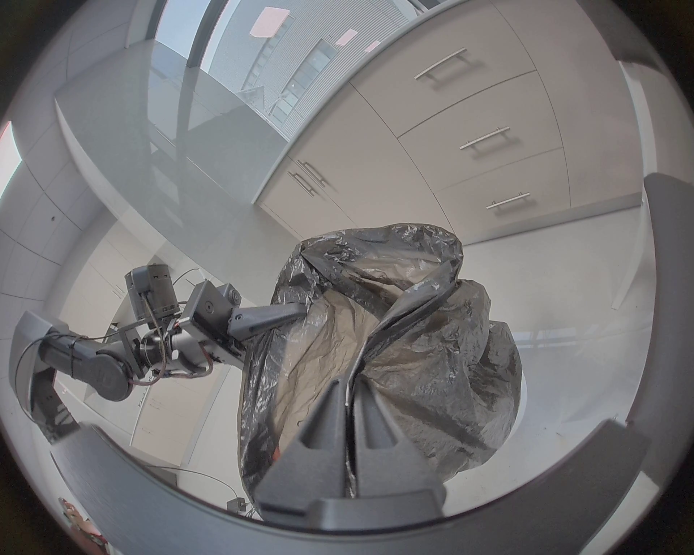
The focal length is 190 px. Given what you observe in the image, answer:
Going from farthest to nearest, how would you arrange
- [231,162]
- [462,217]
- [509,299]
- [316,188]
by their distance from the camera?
[231,162], [316,188], [462,217], [509,299]

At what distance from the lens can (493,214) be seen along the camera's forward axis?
537 mm

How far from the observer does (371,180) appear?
24.86 inches

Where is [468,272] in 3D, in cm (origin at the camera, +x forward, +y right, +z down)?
(67.8, 49.2, -2.0)

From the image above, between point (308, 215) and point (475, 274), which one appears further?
point (308, 215)

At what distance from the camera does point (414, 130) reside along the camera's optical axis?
0.435 metres

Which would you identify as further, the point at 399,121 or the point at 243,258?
the point at 243,258

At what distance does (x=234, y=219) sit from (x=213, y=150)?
17.77 inches

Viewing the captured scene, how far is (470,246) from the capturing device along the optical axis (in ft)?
2.451

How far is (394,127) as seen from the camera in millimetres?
448

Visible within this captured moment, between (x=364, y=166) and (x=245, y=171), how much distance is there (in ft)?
2.490

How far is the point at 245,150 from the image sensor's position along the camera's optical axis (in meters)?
0.921

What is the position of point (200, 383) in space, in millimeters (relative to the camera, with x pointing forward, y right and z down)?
(1659, -1715, 1236)

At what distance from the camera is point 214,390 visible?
1.730 m

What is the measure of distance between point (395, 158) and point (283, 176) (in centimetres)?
48.7

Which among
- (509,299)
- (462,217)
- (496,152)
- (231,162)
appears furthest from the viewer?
(231,162)

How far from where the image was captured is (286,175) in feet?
2.397

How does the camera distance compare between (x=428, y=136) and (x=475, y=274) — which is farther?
(x=475, y=274)

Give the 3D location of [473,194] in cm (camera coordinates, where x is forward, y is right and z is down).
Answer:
(51.8, 41.7, -27.4)

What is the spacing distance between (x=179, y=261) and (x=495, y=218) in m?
2.987

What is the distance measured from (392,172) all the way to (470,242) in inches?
18.70

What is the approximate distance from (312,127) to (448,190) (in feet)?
1.655

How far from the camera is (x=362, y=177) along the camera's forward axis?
0.634 metres
